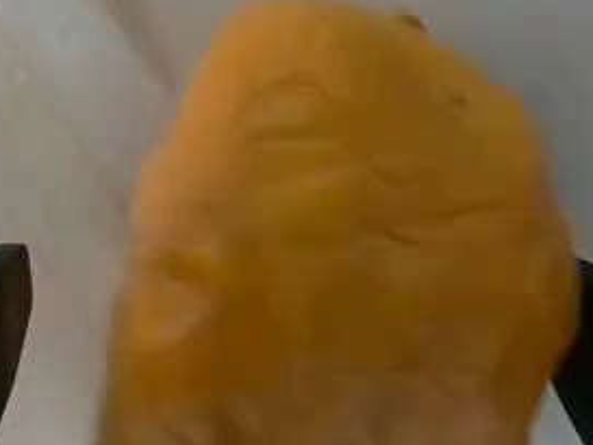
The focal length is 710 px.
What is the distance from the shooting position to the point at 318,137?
0.079m

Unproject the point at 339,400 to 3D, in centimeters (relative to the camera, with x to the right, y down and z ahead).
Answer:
(0.5, 2.0, 8.1)

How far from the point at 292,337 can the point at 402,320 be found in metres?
0.012

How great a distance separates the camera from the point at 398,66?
8.2 cm

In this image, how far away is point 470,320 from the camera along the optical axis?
0.081 metres

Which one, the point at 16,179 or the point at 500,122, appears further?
the point at 16,179

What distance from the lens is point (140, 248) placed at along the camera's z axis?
0.085m

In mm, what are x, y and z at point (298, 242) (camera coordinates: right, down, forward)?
(0, 2, 78)

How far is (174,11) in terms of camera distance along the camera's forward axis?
109 millimetres

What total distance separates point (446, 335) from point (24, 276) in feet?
0.204

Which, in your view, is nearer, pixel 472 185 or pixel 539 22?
pixel 472 185

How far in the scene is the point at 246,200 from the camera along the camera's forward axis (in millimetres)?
78

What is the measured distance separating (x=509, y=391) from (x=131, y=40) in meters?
0.074

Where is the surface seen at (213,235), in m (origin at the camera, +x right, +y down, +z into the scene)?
(-0.009, 0.001, 0.078)

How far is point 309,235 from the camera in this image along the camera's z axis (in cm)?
7.8

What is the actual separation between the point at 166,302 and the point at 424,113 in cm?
3.6

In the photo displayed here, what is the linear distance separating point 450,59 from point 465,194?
1.9 cm

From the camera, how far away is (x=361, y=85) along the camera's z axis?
0.080 meters

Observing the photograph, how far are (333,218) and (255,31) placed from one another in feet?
0.086

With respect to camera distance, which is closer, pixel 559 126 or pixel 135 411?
pixel 135 411

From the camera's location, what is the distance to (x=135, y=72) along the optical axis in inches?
4.37
